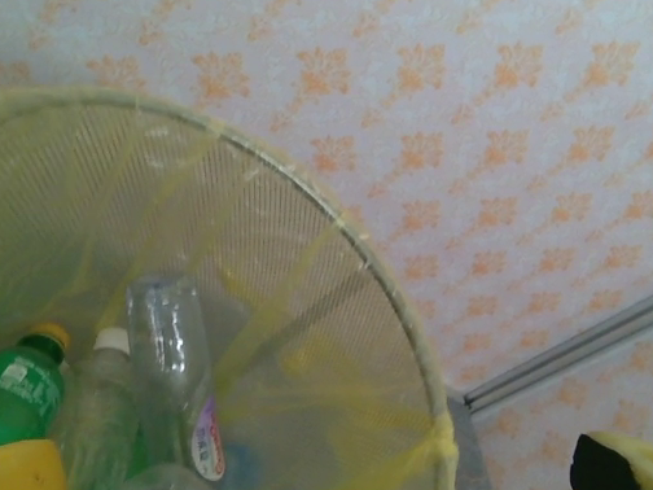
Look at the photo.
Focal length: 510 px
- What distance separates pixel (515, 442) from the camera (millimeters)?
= 864
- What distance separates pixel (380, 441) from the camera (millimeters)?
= 284
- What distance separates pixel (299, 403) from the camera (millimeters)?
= 346
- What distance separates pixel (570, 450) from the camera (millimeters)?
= 791
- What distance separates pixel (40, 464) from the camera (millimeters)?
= 83
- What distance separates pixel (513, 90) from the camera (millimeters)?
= 520
